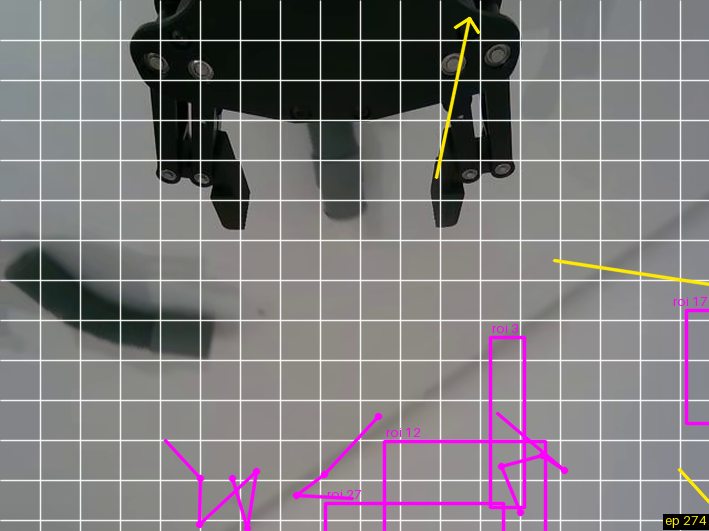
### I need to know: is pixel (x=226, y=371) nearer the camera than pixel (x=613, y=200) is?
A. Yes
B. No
B.

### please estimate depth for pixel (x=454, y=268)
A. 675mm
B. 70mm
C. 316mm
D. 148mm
C.

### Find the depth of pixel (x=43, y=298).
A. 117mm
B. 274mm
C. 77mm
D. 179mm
B.

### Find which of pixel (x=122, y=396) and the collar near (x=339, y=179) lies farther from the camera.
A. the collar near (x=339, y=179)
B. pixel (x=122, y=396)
B.

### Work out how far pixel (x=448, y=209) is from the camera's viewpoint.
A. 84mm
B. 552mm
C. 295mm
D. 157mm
D.

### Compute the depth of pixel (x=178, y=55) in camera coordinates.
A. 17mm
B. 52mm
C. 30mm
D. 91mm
D.

